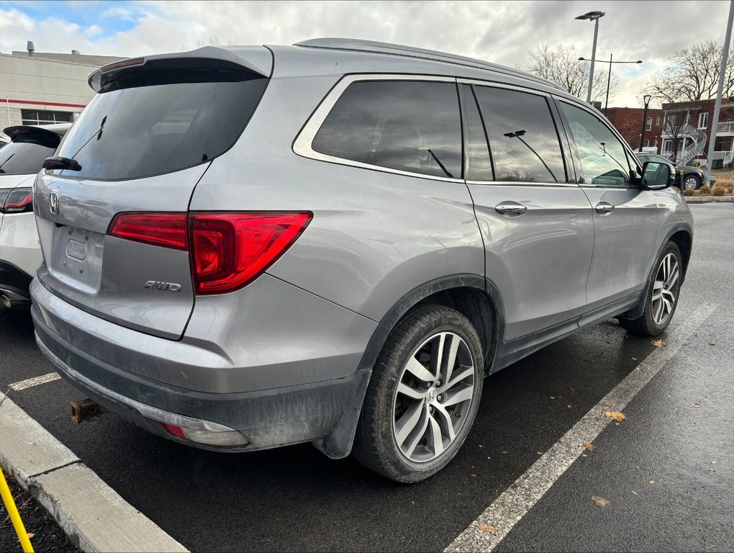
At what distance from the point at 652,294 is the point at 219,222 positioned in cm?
388

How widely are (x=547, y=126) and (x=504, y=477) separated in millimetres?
1982

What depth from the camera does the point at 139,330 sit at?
2.04m

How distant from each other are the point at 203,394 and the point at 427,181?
49.8 inches

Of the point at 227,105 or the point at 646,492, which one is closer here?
the point at 227,105

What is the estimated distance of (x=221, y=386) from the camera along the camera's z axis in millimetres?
1887

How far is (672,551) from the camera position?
2.22 m

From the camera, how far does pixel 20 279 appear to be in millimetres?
4012

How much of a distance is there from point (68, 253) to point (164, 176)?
0.73 metres

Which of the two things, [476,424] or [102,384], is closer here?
[102,384]

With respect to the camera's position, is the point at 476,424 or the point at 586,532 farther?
the point at 476,424

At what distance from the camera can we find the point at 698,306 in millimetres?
5961

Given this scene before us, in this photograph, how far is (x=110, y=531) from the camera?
214 centimetres

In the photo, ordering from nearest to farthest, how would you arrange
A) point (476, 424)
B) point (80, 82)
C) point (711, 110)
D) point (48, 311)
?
point (48, 311), point (476, 424), point (80, 82), point (711, 110)

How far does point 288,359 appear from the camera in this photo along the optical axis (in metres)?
1.97

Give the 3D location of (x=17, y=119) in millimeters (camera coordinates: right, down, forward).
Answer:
(-21953, -9880, 35750)

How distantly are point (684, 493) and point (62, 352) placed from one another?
2.82 metres

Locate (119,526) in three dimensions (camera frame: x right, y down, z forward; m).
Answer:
(-0.94, 0.95, 2.16)

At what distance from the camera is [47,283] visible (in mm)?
2625

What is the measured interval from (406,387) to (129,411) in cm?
111

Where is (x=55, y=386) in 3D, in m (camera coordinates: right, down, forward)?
(-1.98, 0.70, 3.62)

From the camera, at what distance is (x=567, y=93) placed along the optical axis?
3.74m

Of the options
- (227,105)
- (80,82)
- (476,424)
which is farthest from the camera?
(80,82)
